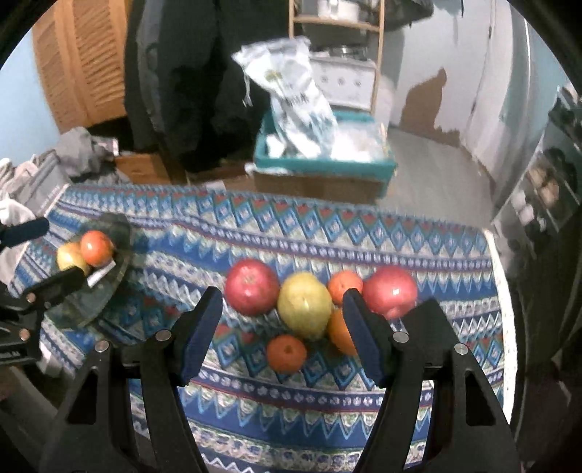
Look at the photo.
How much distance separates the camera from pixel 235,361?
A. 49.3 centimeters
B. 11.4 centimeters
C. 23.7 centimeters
C
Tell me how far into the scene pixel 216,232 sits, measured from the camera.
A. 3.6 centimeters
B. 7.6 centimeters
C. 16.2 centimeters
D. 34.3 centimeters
D
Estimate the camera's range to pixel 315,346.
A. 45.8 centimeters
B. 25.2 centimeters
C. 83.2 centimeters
B
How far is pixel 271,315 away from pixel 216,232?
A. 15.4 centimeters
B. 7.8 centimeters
A
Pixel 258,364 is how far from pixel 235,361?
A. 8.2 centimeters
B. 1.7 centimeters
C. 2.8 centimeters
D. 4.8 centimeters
C
